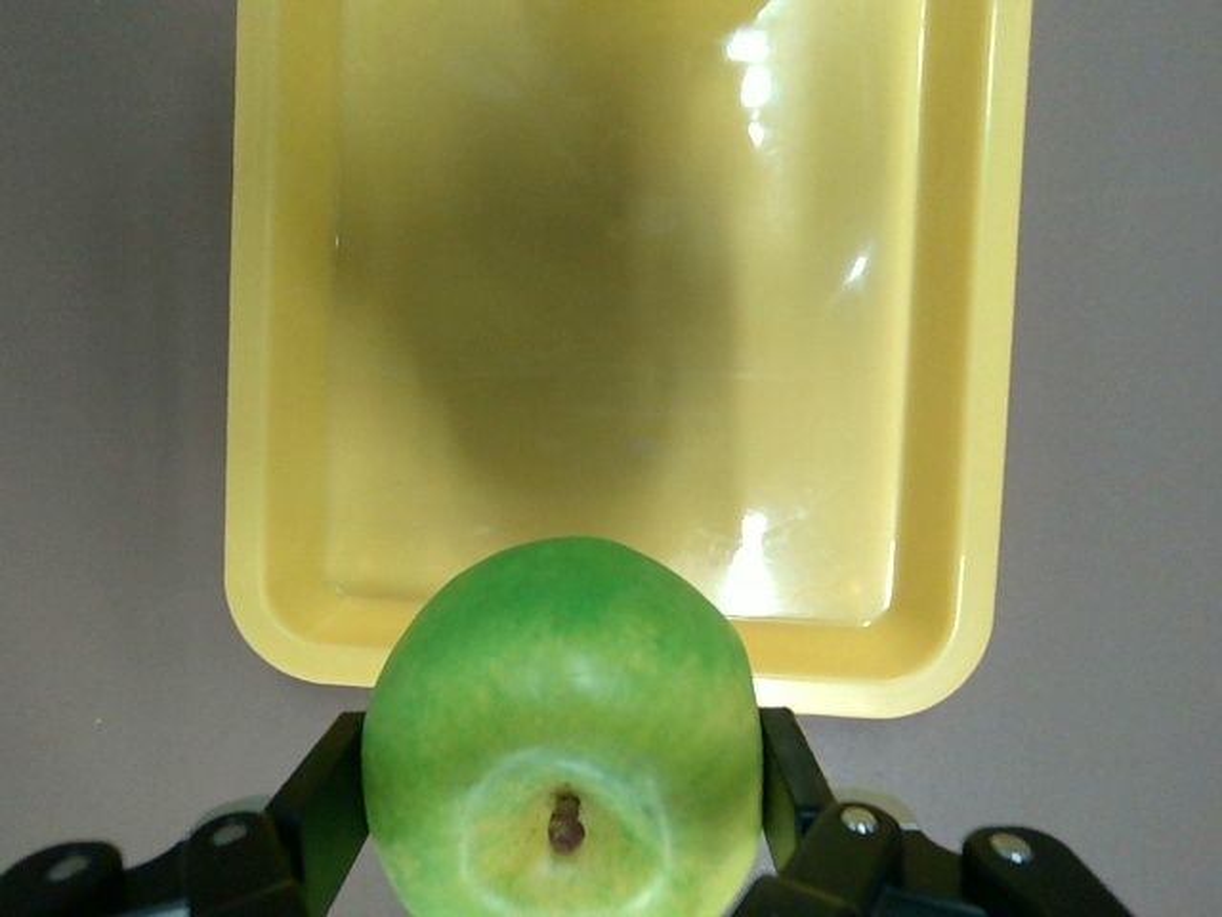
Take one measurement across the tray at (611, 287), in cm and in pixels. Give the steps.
Actual span ≈ 25.9 cm
Edge pixels: (229, 342), (1008, 360)
Span in pixels = √((1008 - 229)² + (360 - 342)²) = 779 px
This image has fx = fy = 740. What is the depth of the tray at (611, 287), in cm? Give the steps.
Depth = focal length · actual span / span in pixels = 740 · 25.9 / 779 = 24.6 cm
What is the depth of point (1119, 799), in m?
0.272
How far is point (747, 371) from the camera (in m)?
0.269
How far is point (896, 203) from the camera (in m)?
0.265
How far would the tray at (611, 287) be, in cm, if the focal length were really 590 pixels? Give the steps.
Depth = focal length · actual span / span in pixels = 590 · 25.9 / 779 = 19.6 cm
